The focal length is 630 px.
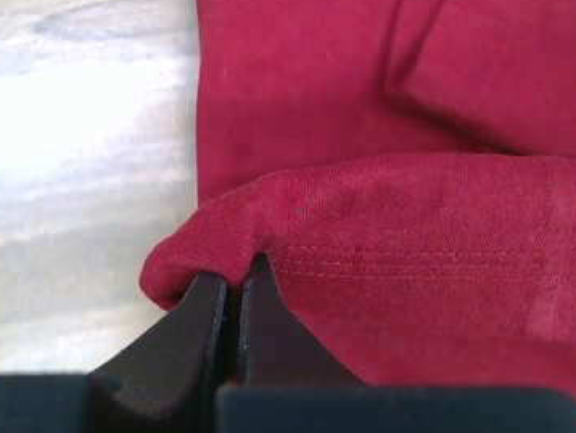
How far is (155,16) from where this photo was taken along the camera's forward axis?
19.7cm

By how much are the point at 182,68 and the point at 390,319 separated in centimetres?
10.1

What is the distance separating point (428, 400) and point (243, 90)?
16.8 centimetres

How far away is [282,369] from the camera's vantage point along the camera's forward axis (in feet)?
0.27

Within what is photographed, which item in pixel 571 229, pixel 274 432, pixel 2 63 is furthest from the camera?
pixel 2 63

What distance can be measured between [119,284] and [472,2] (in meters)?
0.15

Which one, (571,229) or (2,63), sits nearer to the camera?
(571,229)

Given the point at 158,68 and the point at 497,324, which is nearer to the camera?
the point at 497,324

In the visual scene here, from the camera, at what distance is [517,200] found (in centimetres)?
15.9

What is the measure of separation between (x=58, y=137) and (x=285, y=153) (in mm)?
73

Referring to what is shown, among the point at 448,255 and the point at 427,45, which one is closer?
the point at 448,255

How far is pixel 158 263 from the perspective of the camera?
137 mm

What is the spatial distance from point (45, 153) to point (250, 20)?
0.08m

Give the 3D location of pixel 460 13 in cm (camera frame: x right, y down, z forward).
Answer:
(5.5, -6.4, 19.9)

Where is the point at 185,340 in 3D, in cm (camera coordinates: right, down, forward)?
(-1.5, 1.8, 9.3)

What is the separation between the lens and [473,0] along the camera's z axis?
199 millimetres

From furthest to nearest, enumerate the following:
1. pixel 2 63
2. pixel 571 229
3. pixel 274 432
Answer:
1. pixel 2 63
2. pixel 571 229
3. pixel 274 432

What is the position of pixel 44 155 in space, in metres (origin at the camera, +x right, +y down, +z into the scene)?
(-0.079, -0.020, 0.200)

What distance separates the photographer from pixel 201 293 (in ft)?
0.38

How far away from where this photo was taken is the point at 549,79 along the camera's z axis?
20.5cm

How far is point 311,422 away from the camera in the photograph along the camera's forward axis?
3.3 centimetres

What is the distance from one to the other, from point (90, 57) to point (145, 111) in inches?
0.96

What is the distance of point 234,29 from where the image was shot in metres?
0.19
